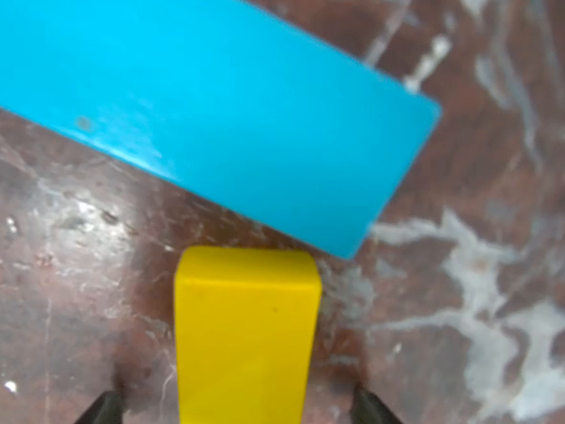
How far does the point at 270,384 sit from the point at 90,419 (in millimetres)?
45

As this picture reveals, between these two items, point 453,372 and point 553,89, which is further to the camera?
point 453,372

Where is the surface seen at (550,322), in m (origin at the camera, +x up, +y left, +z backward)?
(-0.026, -0.067, -0.094)

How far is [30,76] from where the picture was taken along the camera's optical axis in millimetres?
48

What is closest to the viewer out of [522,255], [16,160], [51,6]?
[51,6]

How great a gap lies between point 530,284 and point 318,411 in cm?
6.4

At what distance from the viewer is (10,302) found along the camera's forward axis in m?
0.08

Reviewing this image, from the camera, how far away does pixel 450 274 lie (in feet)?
0.28

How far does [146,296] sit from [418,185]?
0.07 m

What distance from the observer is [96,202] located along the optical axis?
0.230 ft

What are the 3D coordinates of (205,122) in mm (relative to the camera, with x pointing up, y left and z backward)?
(14, 13, -53)

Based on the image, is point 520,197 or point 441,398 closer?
point 520,197

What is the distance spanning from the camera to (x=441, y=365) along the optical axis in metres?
0.10

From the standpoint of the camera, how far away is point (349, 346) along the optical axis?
0.09 m

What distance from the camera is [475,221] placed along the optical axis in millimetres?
81

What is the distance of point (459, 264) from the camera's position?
0.09m

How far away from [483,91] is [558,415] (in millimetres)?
94

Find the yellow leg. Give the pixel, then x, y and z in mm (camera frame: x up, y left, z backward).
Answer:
(246, 355), at (-29, 8, -71)
